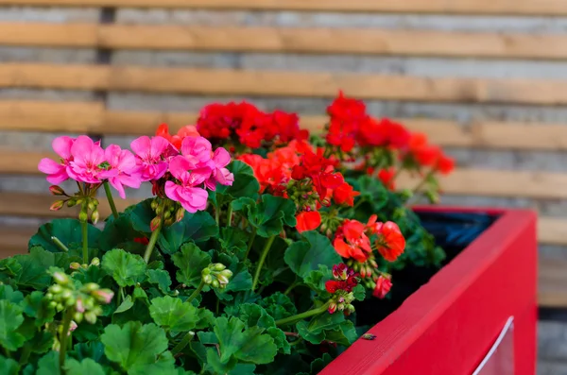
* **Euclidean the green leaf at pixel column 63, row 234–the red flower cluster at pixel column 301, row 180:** 0.25 meters
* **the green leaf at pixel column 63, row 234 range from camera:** 1.23 meters
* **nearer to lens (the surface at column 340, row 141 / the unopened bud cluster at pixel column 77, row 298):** the unopened bud cluster at pixel column 77, row 298
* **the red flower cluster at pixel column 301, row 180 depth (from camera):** 1.24 meters
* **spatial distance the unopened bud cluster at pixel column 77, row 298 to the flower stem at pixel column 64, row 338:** 0.05 meters
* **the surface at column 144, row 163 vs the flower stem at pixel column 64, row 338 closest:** the flower stem at pixel column 64, row 338
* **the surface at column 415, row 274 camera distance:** 1.73 meters
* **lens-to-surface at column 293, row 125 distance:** 1.48 meters
